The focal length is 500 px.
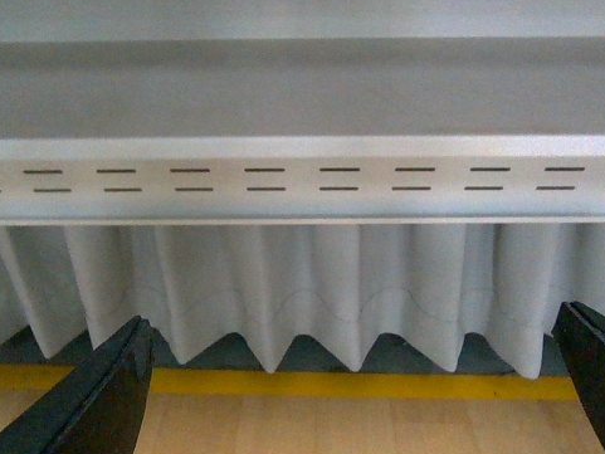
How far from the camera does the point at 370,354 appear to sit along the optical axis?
0.822m

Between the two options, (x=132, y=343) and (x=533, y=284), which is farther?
(x=533, y=284)

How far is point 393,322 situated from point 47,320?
54.4 cm

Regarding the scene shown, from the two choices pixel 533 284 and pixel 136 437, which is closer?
pixel 136 437

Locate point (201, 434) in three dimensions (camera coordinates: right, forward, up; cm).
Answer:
(-14.9, 74.9, -30.7)

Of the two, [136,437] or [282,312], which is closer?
[136,437]

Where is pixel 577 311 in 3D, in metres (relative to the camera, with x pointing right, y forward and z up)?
(0.051, 0.095, -0.016)

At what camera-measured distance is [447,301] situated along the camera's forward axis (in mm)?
779

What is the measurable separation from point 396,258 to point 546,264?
0.221m

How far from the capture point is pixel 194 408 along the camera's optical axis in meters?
0.774

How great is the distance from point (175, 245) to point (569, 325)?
0.696m

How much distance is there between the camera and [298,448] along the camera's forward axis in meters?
0.748

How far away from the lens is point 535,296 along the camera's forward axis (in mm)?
764

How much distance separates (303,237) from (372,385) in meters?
0.263

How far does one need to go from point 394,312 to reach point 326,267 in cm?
12.7

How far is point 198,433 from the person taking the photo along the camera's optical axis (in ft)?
2.459

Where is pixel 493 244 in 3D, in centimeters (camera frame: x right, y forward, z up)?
(29.8, 78.7, -2.7)

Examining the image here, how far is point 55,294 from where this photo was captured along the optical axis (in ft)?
2.669

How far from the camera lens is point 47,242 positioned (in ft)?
2.626

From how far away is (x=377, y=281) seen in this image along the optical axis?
2.709 ft

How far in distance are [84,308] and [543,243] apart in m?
0.700
